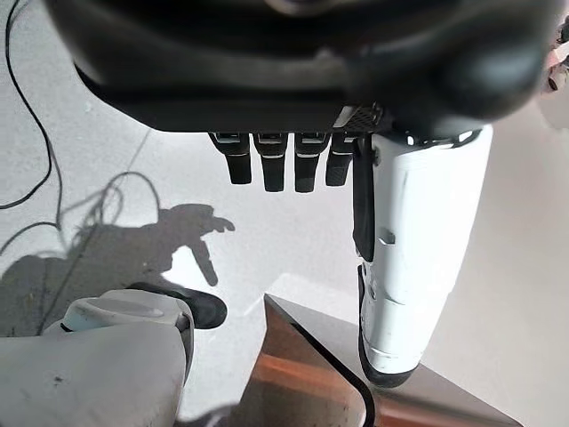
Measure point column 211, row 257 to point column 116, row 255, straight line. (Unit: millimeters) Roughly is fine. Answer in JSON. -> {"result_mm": 164}
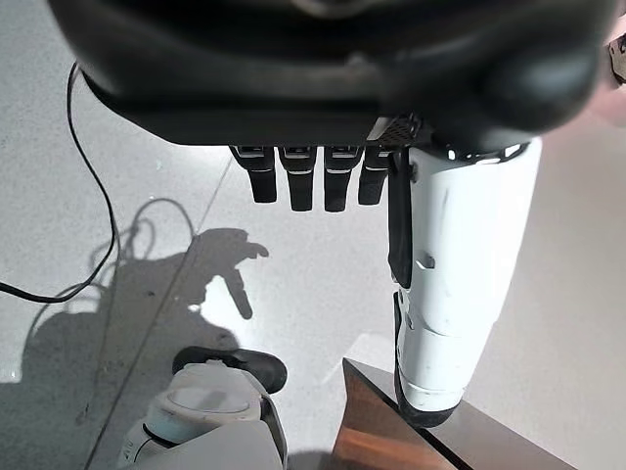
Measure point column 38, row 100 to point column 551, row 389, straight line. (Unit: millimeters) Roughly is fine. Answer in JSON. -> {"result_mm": 1211}
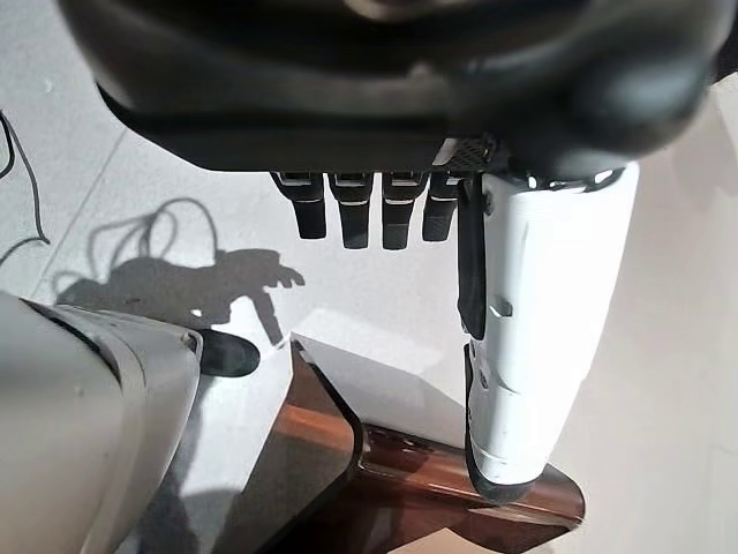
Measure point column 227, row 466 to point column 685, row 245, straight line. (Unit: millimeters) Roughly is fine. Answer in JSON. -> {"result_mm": 1345}
